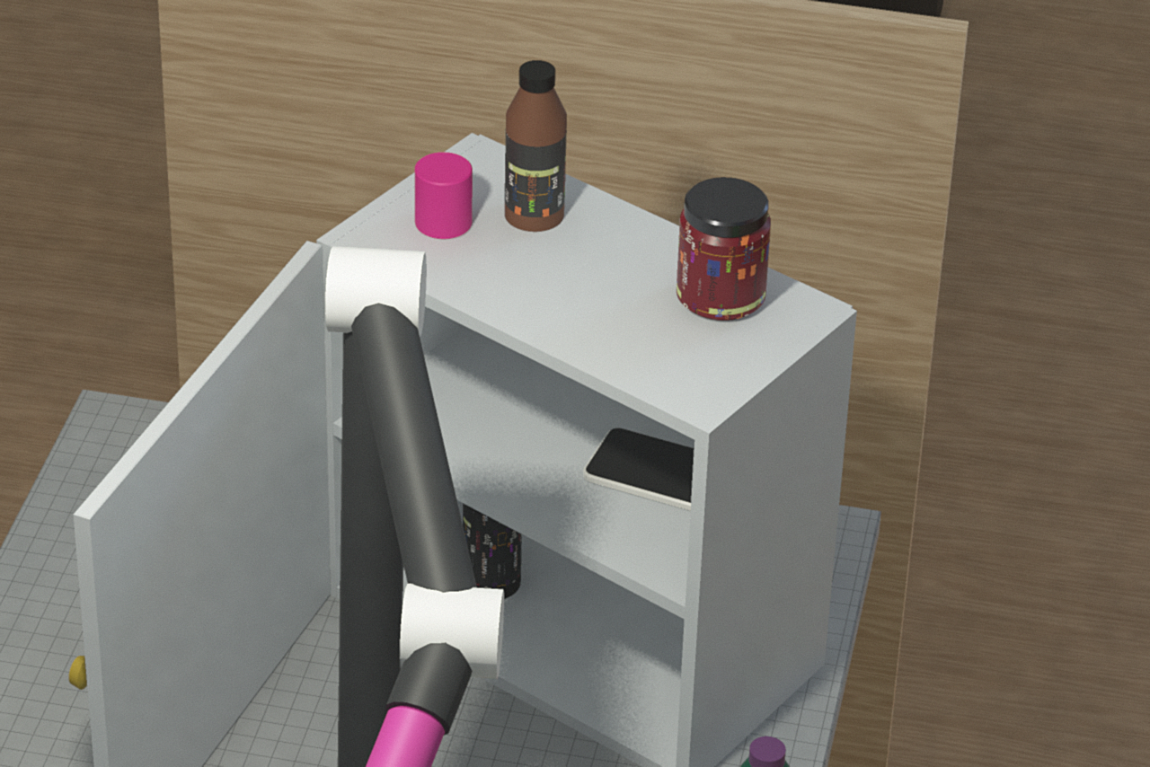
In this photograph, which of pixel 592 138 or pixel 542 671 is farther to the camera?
pixel 592 138

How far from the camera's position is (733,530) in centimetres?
288.6

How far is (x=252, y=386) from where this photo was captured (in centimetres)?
290.8

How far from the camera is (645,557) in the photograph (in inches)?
116.15

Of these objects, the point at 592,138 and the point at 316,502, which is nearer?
the point at 316,502

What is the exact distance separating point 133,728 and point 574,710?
0.412 m

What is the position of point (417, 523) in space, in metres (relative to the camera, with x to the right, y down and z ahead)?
(-0.109, 0.097, 2.471)

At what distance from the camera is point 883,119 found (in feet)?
11.281

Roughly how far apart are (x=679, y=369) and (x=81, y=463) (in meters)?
0.747

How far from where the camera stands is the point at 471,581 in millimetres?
2464

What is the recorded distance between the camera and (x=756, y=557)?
294.3cm

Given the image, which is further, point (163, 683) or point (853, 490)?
point (853, 490)

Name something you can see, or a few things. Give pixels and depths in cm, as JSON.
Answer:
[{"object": "jar", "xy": [723, 249], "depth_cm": 284.3}, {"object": "bottle", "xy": [535, 151], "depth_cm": 293.5}]

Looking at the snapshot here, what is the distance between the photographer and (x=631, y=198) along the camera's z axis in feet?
11.671

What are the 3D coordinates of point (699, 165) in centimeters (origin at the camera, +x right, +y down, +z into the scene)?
(12.3, -21.5, 351.6)

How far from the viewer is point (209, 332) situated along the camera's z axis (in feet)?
12.394

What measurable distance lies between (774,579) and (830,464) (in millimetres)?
107

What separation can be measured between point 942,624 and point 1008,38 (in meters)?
1.369
